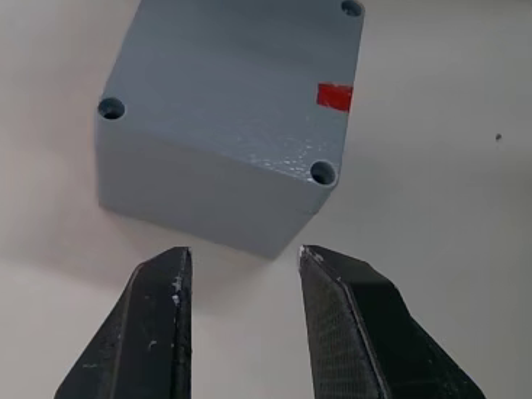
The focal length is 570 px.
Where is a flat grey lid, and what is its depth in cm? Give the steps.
Pixel: (228, 38)
Opposite edges: (130, 28), (342, 96)
Size in pixels = √((342 − 130)² + (96 − 28)²) = 223 px
Physical size ≈ 6.8 cm
Depth = focal length × physical size ÷ size in pixels = 570 × 6.8 ÷ 223 = 17.4 cm
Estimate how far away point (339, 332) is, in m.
0.076
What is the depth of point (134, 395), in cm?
6.2
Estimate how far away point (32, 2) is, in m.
0.242
